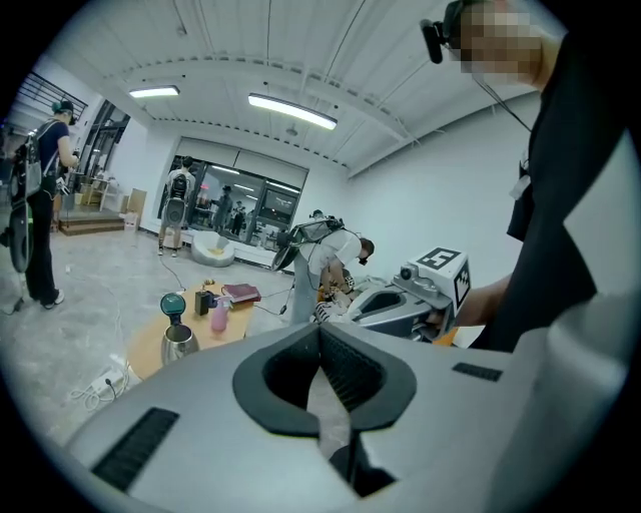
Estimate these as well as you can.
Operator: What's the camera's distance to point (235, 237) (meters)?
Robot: 3.541 m
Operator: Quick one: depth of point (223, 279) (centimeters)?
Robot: 225.5 cm
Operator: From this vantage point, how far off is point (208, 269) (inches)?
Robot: 93.9 in
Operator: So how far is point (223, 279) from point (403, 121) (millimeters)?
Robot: 3615 mm
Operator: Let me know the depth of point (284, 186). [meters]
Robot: 3.590 m
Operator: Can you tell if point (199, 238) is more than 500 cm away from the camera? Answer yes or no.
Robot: No
